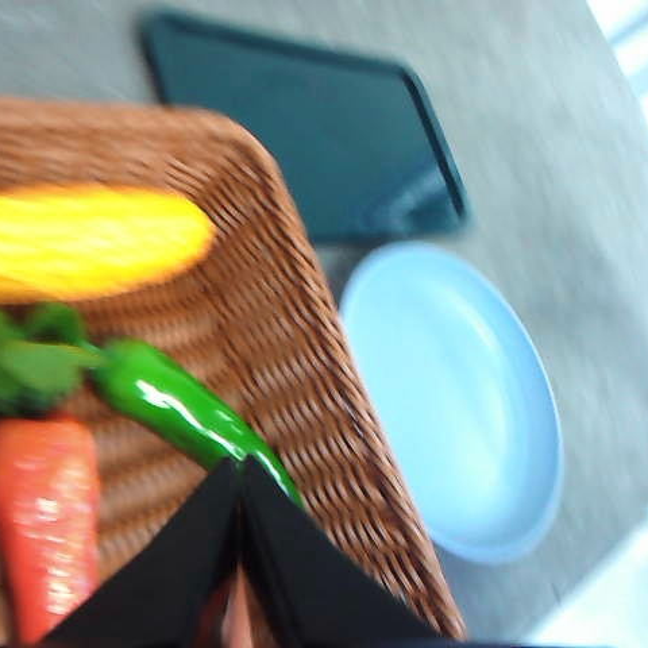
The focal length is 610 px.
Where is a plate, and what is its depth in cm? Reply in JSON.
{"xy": [450, 363], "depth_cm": 43.6}
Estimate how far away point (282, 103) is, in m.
0.428
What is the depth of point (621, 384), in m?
0.566
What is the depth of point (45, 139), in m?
0.253
